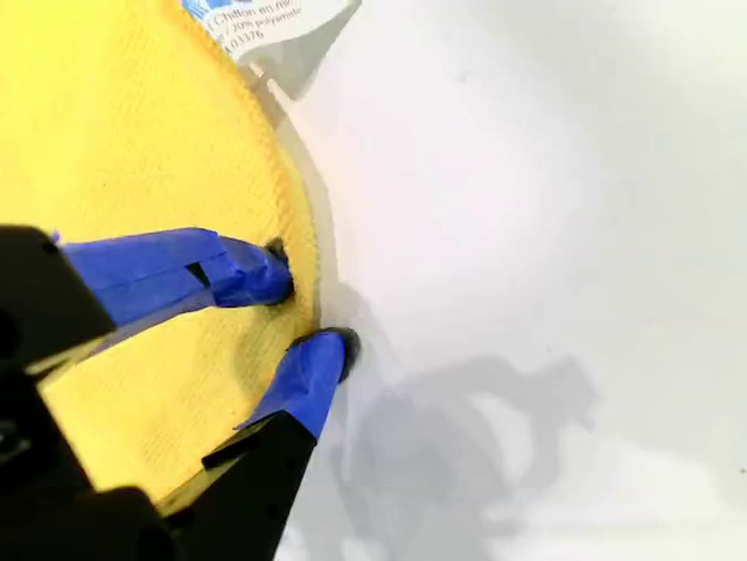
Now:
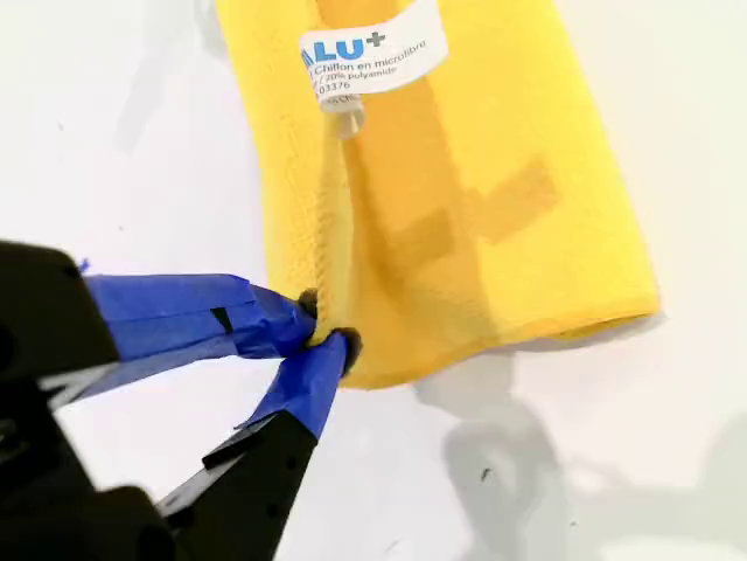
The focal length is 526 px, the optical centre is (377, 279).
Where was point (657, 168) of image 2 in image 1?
out of view
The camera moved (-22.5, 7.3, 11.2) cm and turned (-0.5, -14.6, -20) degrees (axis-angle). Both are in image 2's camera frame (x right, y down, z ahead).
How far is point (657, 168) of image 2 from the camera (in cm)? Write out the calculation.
Match in image 1: out of view, so can't triangulate
Depth by eye ≈ 16.6 cm
